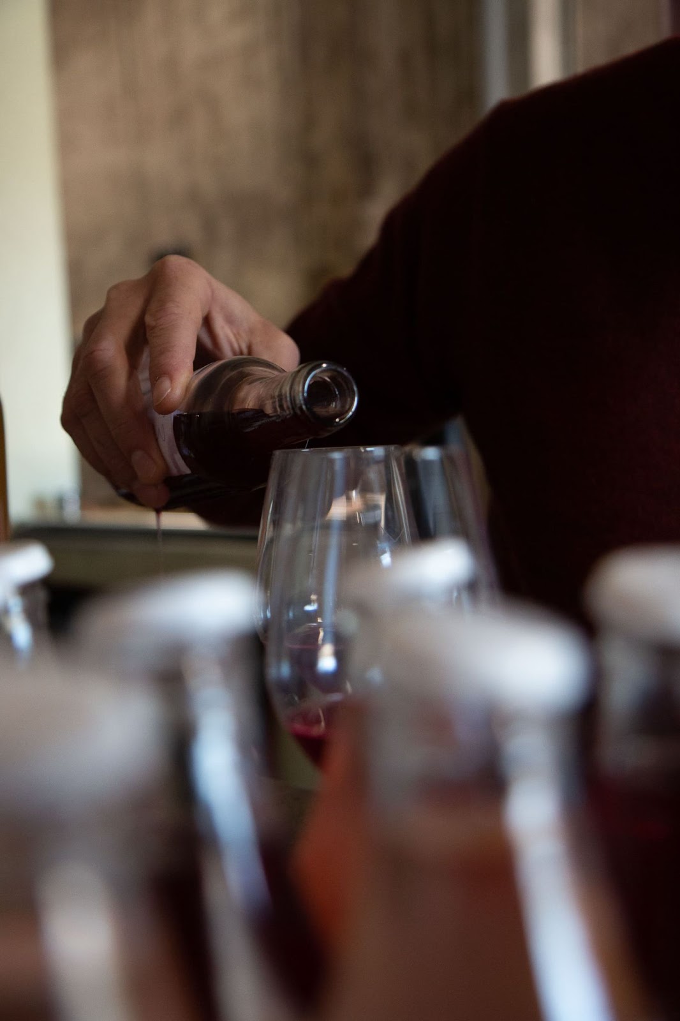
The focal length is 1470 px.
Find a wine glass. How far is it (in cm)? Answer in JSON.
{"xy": [316, 569], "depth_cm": 52.2}
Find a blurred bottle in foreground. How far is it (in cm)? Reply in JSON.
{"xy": [342, 755], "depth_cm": 37.5}
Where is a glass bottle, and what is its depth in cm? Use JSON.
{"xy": [245, 423], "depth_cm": 65.5}
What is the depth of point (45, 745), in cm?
33.1
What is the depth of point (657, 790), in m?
0.376
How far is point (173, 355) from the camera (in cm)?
66.4
